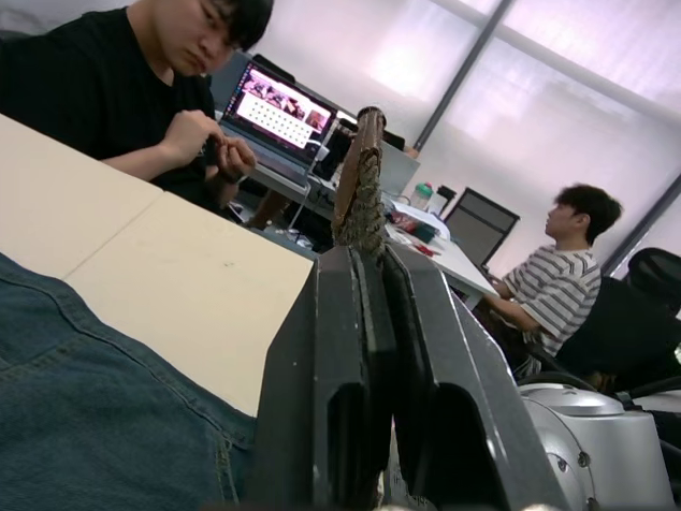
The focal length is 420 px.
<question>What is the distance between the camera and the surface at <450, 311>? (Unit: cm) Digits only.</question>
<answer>6.7</answer>
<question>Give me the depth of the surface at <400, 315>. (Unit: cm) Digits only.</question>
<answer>6.9</answer>
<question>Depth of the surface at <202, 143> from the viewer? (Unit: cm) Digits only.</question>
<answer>85.9</answer>
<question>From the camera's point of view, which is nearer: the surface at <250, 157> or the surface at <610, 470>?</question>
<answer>surface at <610, 470></answer>
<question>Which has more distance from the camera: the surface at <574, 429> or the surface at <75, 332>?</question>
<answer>surface at <75, 332></answer>
